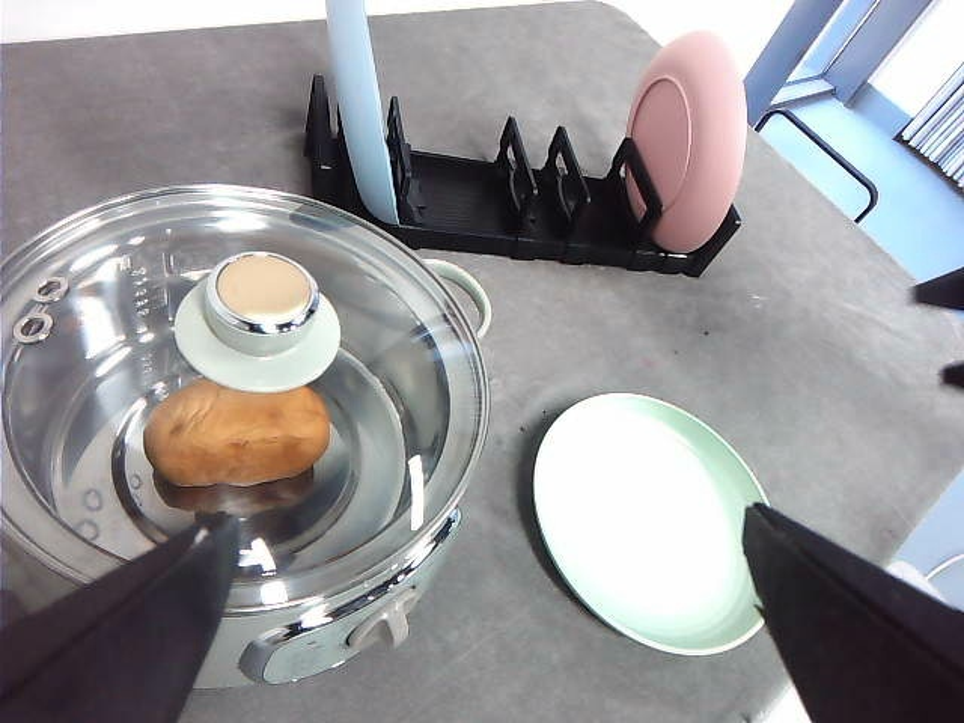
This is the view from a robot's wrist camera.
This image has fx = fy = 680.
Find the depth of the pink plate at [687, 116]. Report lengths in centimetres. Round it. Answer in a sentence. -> The pink plate at [687, 116] lies at roughly 59 centimetres from the camera.
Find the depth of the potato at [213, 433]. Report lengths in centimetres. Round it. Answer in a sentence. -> The potato at [213, 433] lies at roughly 35 centimetres from the camera.
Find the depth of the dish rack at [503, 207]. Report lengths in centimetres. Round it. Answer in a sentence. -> The dish rack at [503, 207] lies at roughly 68 centimetres from the camera.
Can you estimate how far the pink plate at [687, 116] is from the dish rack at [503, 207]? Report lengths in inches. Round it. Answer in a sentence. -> The Euclidean distance from the dish rack at [503, 207] to the pink plate at [687, 116] measures 8 inches.
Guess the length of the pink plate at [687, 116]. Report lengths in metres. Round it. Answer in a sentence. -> In real life, the pink plate at [687, 116] is about 0.18 metres long.
